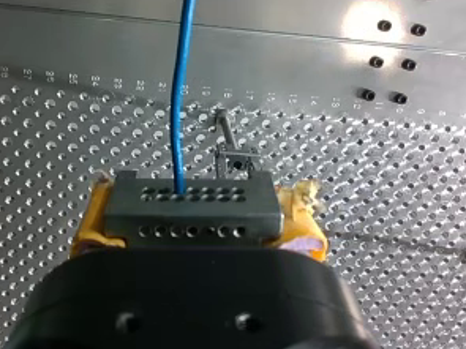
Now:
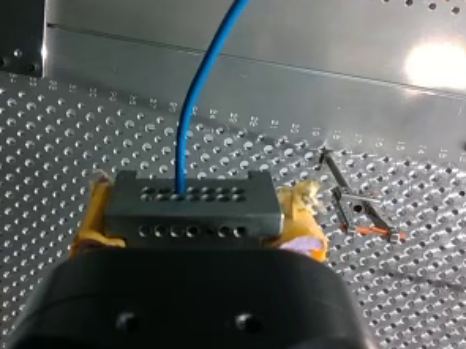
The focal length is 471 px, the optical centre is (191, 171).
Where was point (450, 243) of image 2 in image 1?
[354, 194]
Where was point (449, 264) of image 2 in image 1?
[355, 215]
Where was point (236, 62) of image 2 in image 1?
[111, 22]
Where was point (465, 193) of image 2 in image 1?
[362, 141]
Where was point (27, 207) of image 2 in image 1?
out of view
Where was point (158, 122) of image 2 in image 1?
[37, 94]
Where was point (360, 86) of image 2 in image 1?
[245, 38]
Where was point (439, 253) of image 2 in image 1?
[344, 205]
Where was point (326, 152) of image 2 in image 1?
[219, 112]
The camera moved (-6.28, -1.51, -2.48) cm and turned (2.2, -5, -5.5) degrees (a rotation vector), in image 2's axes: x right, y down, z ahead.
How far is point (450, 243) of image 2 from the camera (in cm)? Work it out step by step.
Match in image 1: (354, 194)
Lens distortion: small
With the camera's turn undone = (354, 194) rotated by (-2.2, 5, 5.5) degrees = (398, 231)
Shift in x = 398 - 450 = -52 px
Pixels from centre = 398 - 191 = 207 px
Depth = (focal length × move right - pixels from centre × move ahead) / shift = (471 × (-6.28) - 207 × (-2.48)) / (-52) = (-2957.88 - (-513.36)) / (-52) = -2444.52 / (-52) = 47.0 cm
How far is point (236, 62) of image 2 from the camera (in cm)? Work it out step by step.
Match in image 1: (111, 22)
Lens distortion: small
With the camera's turn undone = (111, 22) rotated by (-2.2, 5, 5.5) degrees = (167, 38)
Shift in x = 167 - 236 = -69 px
Pixels from centre = 167 - 191 = -24 px
Depth = (focal length × move right - pixels from centre × move ahead) / shift = (471 × (-6.28) - (-24) × (-2.48)) / (-69) = (-2957.88 - 59.52) / (-69) = -3017.4 / (-69) = 43.7 cm
